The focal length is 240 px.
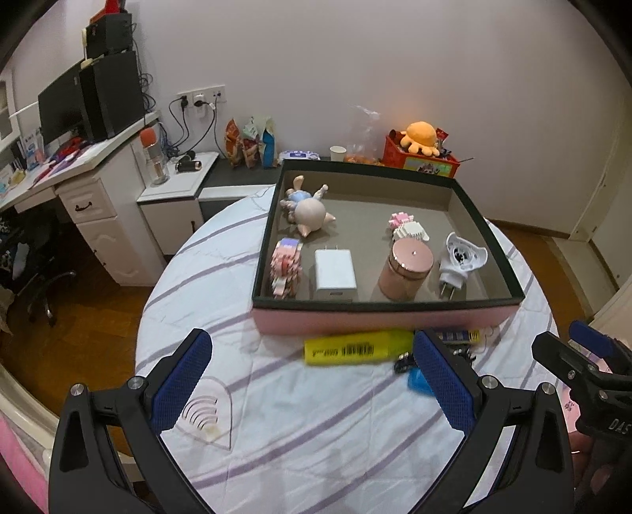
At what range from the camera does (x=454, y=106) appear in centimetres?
90.0

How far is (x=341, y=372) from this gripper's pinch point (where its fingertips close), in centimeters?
10.0

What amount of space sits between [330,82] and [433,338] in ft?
3.713

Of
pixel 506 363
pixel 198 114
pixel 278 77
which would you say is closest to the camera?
pixel 506 363

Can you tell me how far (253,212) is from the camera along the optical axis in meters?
0.338

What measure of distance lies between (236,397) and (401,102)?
1.248 m

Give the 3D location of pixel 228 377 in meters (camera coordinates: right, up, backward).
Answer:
(-0.072, -0.104, -0.189)

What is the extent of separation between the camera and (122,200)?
2.437 feet

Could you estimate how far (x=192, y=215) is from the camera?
0.934m

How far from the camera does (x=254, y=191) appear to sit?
0.926 metres

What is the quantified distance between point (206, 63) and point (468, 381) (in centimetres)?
127.0

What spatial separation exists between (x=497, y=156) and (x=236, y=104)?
152.3 cm

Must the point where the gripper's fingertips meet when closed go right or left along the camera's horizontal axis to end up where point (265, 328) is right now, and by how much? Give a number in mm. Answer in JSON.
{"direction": "left", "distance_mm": 41}

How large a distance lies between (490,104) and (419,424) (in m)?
1.492

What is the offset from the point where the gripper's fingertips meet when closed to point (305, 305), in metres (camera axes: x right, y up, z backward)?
(-0.004, 0.000, -0.056)

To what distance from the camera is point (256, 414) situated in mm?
170

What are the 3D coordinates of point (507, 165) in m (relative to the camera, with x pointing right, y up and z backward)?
(1.300, 0.621, -1.118)

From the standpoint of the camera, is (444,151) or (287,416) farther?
(444,151)

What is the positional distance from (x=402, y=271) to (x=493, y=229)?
0.285m

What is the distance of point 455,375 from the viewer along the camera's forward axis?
0.070 metres

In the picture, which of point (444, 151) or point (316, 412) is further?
point (444, 151)

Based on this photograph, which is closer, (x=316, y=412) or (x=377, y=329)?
(x=316, y=412)

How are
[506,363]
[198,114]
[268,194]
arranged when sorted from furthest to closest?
[198,114] > [268,194] > [506,363]

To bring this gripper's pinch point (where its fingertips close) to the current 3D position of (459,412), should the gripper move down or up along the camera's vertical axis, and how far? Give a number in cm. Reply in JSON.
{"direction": "down", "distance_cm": 1.8}

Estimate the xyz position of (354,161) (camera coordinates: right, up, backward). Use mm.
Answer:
(208, 463, -1061)

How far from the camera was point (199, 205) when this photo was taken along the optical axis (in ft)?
2.977

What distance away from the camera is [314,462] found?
144 millimetres
